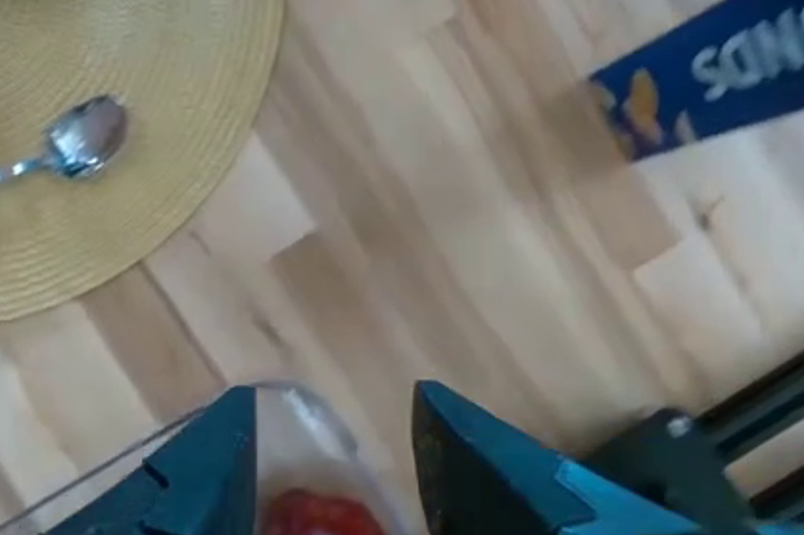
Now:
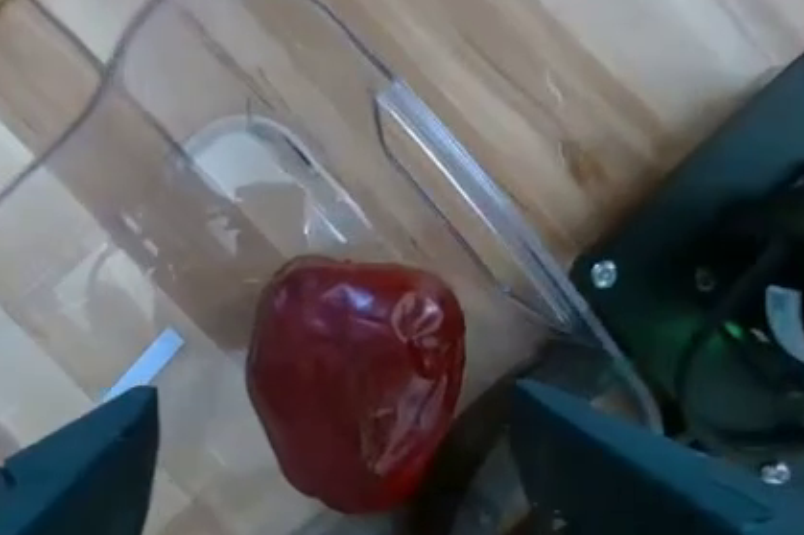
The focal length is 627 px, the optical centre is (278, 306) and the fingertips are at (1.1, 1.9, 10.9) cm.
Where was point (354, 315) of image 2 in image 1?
out of view
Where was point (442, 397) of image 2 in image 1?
out of view
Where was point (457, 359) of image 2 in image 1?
out of view
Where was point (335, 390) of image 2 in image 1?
out of view
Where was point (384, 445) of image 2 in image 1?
out of view
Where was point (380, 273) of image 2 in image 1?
[342, 529]
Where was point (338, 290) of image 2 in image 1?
out of view
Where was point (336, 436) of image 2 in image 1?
out of view
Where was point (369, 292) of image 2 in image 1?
out of view
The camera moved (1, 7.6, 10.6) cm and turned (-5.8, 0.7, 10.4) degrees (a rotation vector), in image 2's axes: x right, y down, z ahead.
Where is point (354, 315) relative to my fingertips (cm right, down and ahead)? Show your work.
In image 1: out of view, so can't triangulate
Depth by eye ~ 18.3 cm
Right of the camera = (x - centre x) * depth / focal length = (354 - 278) * 18.3 / 627 = 2.2 cm
Down from the camera = (y - centre y) * depth / focal length = (315 - 306) * 18.3 / 627 = 0.3 cm
From the fingertips = (right, down, depth) - fingertips = (2.2, 0.3, 18.3) - (1.1, 1.9, 10.9) = (1.1, -1.6, 7.4) cm
If I closed now, would that point be between the fingertips? no
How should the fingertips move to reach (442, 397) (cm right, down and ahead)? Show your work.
In image 1: out of view, so can't triangulate
Depth by eye ~ 18.6 cm
Right of the camera = (x - centre x) * depth / focal length = (442 - 278) * 18.6 / 627 = 4.9 cm
Down from the camera = (y - centre y) * depth / focal length = (397 - 306) * 18.6 / 627 = 2.7 cm
From the fingertips = (right, down, depth) - fingertips = (4.9, 2.7, 18.6) - (1.1, 1.9, 10.9) = (3.8, 0.8, 7.7) cm
If I closed now, would that point be between the fingertips? no
